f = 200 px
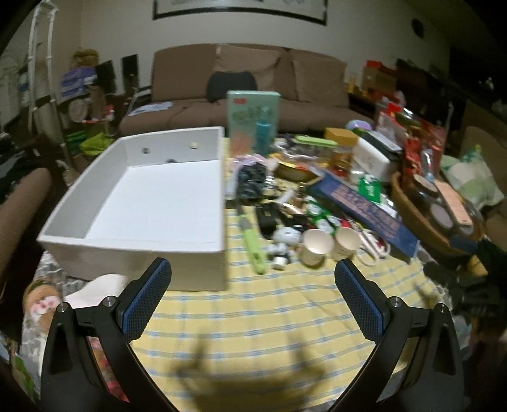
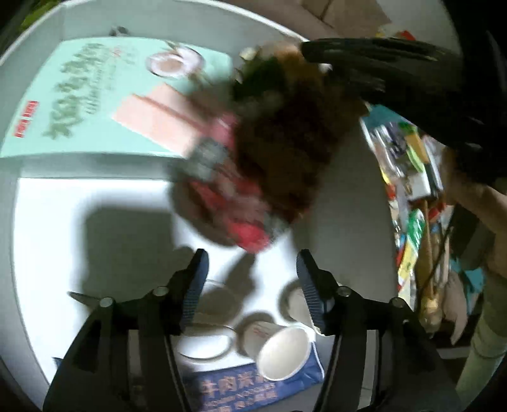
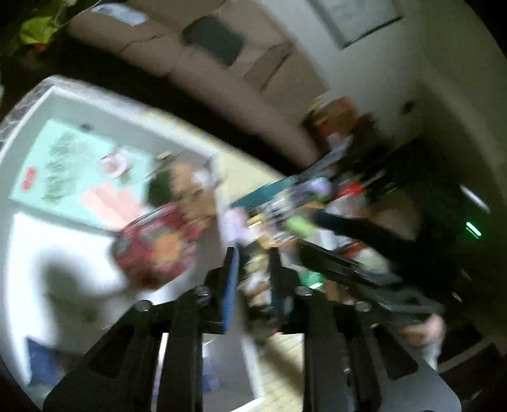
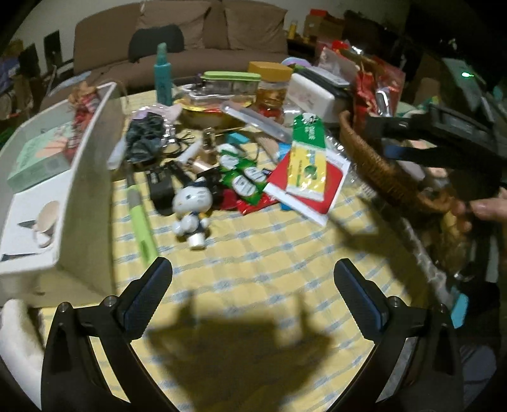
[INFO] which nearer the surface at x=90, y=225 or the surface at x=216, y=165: The surface at x=90, y=225.
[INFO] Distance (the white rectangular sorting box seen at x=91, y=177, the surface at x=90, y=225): 0.059 m.
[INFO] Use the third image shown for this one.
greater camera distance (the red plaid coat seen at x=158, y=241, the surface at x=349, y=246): The surface at x=349, y=246.
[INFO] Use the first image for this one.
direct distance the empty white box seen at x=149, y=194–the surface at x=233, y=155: 0.265 m.
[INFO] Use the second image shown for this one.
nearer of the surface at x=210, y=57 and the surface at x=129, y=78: The surface at x=129, y=78.
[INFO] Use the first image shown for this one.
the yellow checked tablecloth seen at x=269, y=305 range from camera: 0.247 m.
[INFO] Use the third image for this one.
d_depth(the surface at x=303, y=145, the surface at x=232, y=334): 1.184 m.
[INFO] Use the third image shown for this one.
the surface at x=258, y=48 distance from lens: 1.023 m.
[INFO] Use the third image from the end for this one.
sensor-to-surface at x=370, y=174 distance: 0.167 m.
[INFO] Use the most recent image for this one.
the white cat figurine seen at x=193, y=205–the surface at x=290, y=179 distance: 0.141 m.
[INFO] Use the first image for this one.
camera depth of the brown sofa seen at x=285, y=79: 1.397 m.
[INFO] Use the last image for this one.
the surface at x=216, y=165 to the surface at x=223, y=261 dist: 0.152 m.
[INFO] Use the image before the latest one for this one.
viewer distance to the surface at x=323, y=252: 0.125 m.
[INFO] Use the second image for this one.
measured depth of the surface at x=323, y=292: 0.074 m.
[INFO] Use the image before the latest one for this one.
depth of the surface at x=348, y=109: 1.803 m.
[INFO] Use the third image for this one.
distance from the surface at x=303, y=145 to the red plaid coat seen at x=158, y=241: 1.365 m.
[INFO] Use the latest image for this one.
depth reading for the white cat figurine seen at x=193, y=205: 0.201 m.
